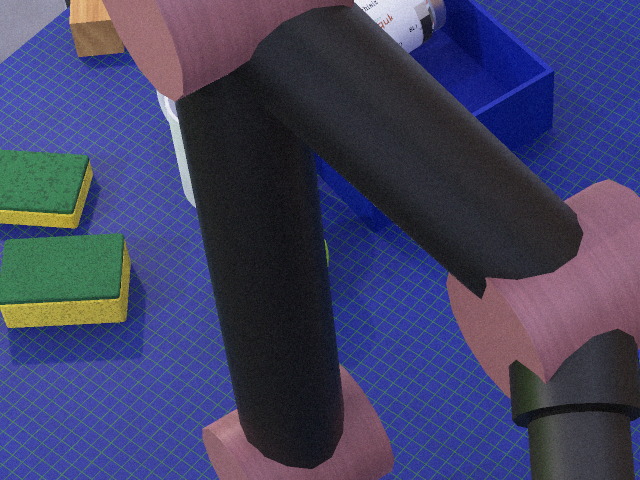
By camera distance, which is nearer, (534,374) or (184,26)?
(184,26)

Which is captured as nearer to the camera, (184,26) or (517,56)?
(184,26)

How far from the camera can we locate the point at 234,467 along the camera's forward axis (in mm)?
1218

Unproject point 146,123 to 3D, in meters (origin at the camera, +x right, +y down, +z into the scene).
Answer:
(-0.162, -0.109, 1.682)

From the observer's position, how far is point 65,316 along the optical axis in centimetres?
153.0

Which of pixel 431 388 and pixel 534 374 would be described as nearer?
pixel 534 374

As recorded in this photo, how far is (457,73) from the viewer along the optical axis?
1687 mm

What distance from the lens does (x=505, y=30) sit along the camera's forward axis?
5.303 feet

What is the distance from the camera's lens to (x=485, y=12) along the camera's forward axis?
1.633 meters

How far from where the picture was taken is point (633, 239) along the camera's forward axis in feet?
3.184

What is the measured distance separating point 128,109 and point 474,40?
0.331 m

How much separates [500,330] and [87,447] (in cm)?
57.7

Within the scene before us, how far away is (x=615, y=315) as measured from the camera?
96.4 cm

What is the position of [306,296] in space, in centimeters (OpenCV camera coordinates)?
(-0.8, 3.4, 107.2)

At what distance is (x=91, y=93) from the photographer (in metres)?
1.712

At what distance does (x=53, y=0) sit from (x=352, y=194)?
4.887ft

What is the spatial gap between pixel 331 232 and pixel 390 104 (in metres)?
0.678

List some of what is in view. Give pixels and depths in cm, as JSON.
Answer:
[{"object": "sponge", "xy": [64, 280], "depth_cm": 152.2}]
